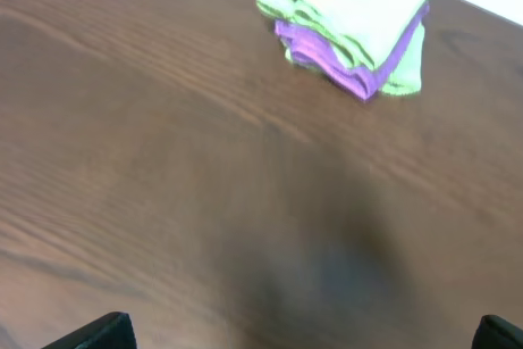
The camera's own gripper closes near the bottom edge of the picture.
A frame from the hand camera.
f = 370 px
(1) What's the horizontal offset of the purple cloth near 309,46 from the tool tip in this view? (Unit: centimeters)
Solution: 0.9 centimetres to the right.
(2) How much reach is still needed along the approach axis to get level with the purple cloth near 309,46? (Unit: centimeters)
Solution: Approximately 31.2 centimetres.
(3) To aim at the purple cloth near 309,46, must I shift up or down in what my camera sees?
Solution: Up.
